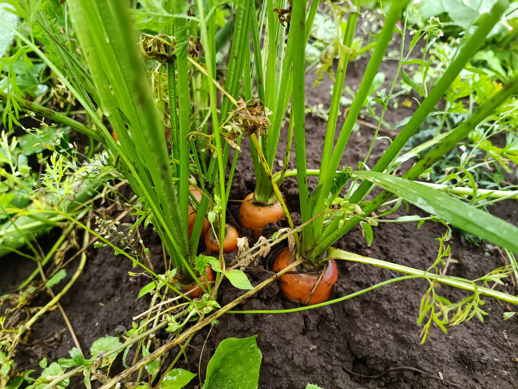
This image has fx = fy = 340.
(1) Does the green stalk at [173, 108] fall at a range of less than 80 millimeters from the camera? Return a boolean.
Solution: false
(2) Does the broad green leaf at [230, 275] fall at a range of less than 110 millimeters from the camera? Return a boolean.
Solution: false
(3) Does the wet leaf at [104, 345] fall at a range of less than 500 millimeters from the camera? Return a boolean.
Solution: true
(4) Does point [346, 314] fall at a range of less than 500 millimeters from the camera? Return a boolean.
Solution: true
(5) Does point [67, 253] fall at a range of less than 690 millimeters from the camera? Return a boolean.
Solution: true
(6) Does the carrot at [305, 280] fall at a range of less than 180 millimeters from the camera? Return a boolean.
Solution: false
